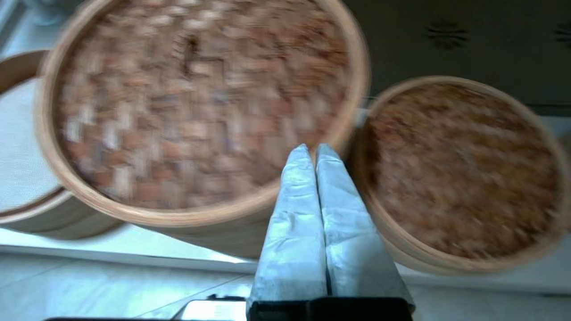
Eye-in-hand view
Q1. How far back from the lens is the point at [307, 113]? Tell me briefly.
A1. Roughly 0.236 metres from the viewpoint.

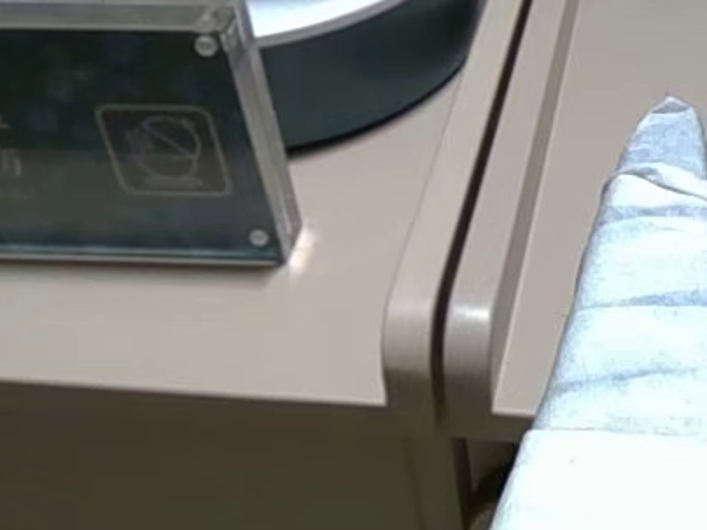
Q2. How far back from the lens is the point at [366, 70]? Tell me briefly.
A2. Roughly 0.450 metres from the viewpoint.

